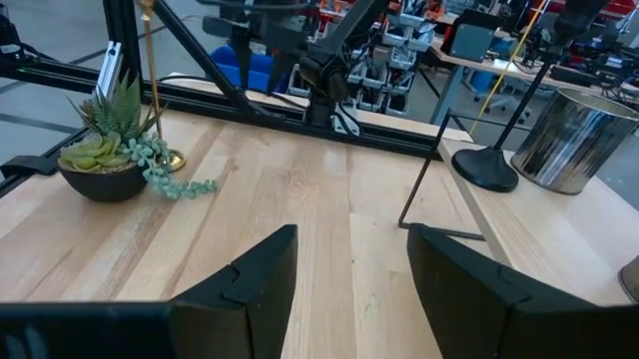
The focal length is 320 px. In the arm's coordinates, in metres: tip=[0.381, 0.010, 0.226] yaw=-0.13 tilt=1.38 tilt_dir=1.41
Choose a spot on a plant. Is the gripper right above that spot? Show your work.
Plant: pixel (111, 150)
Going straight down, the gripper lands: below the image
Error right in the image ≈ -0.235 m
Error up in the image ≈ 0.252 m
Image right, in the arm's axes = (cos(yaw), sin(yaw)) = (cos(-0.13), sin(-0.13)) = (0.992, -0.130)
Image up, in the arm's axes = (-sin(yaw), cos(yaw)) = (0.130, 0.992)
Move = error right · image right + error up · image up = -0.235 · (0.992, -0.130) + 0.252 · (0.130, 0.992) = (-0.200, 0.281) m
New position = tip + move = (0.381, 0.010) + (-0.200, 0.281) = (0.181, 0.291) m
Distance to move = √((-0.200)² + 0.281²) = 0.345 m
Lined up (within 0.02 m)? 0.345 ≥ 0.02, so no
